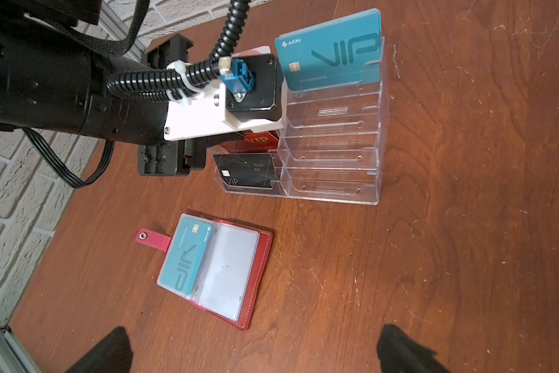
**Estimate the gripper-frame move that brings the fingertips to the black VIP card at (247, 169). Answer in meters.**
In the end effector's own frame, reaching the black VIP card at (247, 169) takes a move of 0.004 m to the left, 0.026 m down and 0.233 m forward.

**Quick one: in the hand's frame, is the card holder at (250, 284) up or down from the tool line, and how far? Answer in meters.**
In the end effector's frame, the vertical correction needed to align with the card holder at (250, 284) is 0.123 m down.

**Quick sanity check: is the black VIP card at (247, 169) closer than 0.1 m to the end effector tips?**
no

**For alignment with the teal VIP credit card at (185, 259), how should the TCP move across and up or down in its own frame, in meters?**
It's 0.085 m to the left and 0.129 m down in the gripper's frame.

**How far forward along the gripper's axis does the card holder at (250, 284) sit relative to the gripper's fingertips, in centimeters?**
15.0 cm in the pointing direction.

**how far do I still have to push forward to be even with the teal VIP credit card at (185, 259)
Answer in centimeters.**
Around 19.9 cm forward.

